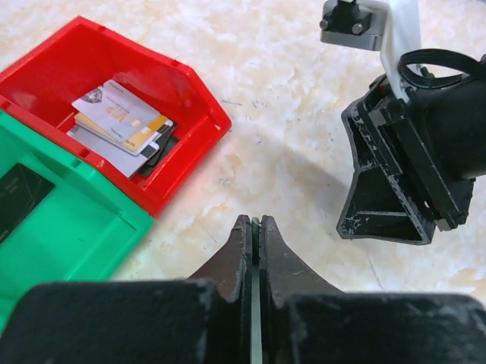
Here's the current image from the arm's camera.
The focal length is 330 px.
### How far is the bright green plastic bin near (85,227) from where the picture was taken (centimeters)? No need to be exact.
30 centimeters

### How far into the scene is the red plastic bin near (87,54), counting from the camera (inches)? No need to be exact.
13 inches

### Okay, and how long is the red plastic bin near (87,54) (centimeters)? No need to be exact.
18 centimeters

